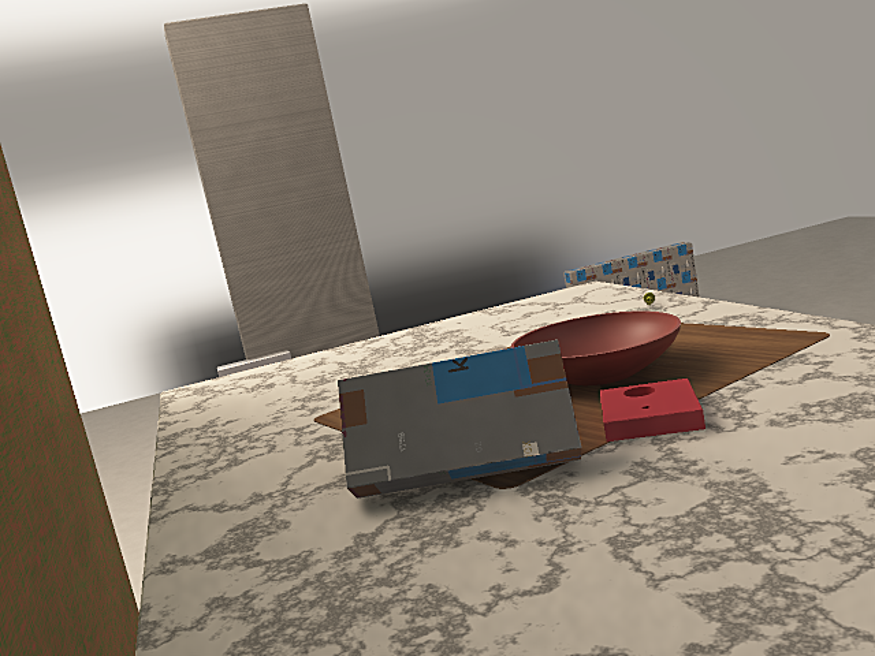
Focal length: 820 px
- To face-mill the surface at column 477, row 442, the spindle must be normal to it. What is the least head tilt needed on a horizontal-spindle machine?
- Approximately 37 deg
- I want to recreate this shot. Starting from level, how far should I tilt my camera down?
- Approximately 11 deg
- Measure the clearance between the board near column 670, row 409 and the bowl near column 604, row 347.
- Approximately 0.028 m
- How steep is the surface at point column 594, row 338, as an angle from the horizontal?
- Approximately 41 deg
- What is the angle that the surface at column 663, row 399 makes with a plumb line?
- Approximately 90 deg
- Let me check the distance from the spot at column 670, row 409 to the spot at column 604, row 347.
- Approximately 0.218 m
